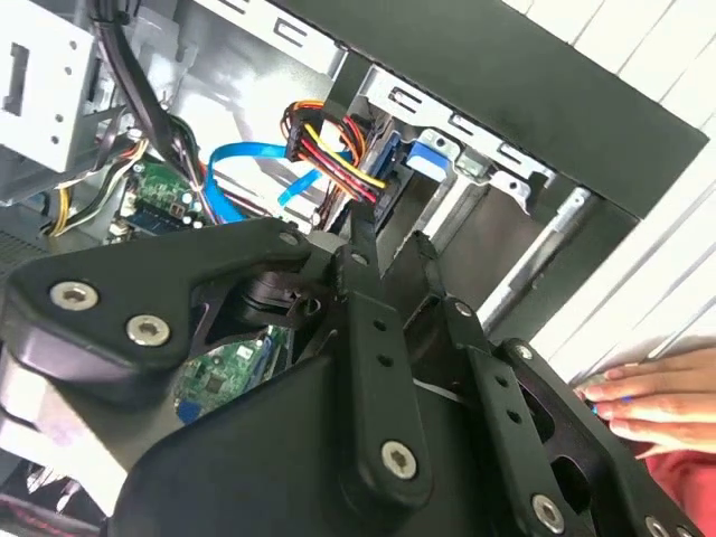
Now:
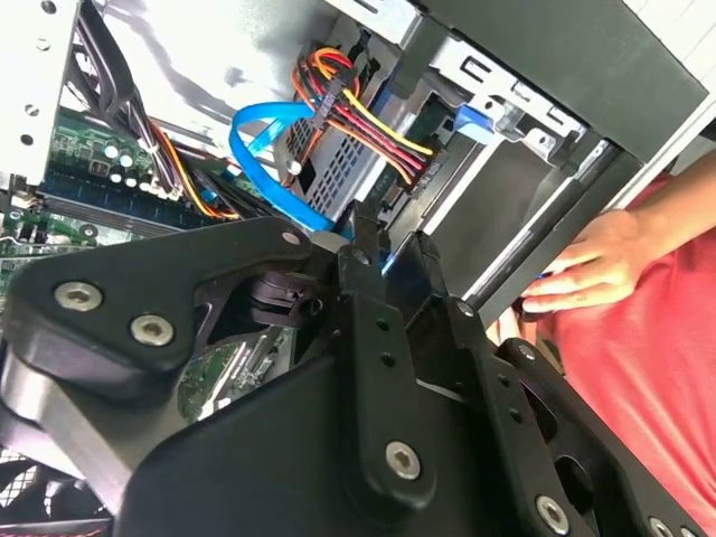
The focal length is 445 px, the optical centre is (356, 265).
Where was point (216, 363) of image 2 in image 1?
hidden
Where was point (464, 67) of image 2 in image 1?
[393, 97]
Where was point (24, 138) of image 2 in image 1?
[53, 138]
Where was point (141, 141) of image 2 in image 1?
[191, 181]
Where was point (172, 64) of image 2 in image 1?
[247, 134]
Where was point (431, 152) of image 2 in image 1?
[383, 185]
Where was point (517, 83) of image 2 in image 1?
[454, 115]
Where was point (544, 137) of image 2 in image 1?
[514, 182]
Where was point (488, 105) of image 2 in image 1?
[440, 142]
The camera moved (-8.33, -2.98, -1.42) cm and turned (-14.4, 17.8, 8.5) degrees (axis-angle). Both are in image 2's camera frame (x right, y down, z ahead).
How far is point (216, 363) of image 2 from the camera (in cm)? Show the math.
Match in image 1: hidden, so can't triangulate
Estimated depth ≈ 36.6 cm
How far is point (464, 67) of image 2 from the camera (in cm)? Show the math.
Match in image 1: (393, 97)
Lens distortion: small
With the camera's turn undone = (393, 97) rotated by (14.4, -17.8, -8.5) degrees = (208, -50)
Parallax in x = 208 − 464 = -256 px
Pixels from centre = 208 − 356 = -148 px
Depth = (focal length × move right − pixels from centre × move ahead) / parallax = (445 × (-8.33) − (-148) × (-1.42)) / (-256) = (-3706.85 − 210.16) / (-256) = -3917.01 / (-256) = 15.3 cm
